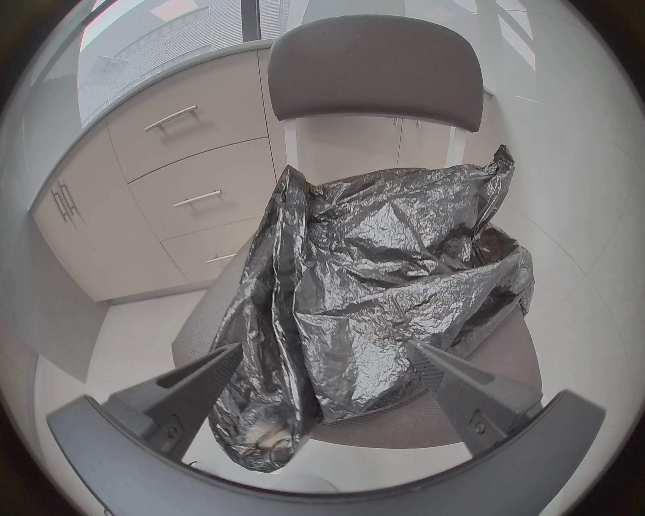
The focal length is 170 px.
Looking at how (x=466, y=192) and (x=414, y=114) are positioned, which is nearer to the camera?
(x=466, y=192)

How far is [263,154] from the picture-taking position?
392mm

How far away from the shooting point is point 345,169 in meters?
0.473

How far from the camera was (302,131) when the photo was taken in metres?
0.378

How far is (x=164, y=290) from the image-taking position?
2.181 feet

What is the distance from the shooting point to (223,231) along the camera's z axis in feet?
1.672

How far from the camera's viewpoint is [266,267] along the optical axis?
14.5cm

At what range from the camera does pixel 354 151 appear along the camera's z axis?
0.441m

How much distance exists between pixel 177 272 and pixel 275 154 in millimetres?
581

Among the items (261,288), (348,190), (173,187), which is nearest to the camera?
(261,288)

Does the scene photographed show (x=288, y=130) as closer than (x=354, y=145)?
Yes

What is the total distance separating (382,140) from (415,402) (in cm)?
56.7

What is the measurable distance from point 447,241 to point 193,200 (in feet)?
1.848

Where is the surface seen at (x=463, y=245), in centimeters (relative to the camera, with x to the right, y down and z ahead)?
(13.3, -1.2, 13.8)

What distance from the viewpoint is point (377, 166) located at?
487 millimetres

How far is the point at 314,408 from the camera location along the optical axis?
0.295 feet

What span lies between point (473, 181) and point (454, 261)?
0.339 ft

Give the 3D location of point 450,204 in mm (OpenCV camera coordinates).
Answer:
(125, -52, 143)

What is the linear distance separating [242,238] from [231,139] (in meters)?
0.307

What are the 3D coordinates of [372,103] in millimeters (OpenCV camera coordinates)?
(84, -261, 229)

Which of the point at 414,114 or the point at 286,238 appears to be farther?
the point at 414,114

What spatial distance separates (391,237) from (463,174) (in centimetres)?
15.0

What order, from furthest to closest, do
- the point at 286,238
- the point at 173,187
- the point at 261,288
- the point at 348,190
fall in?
the point at 173,187, the point at 348,190, the point at 286,238, the point at 261,288
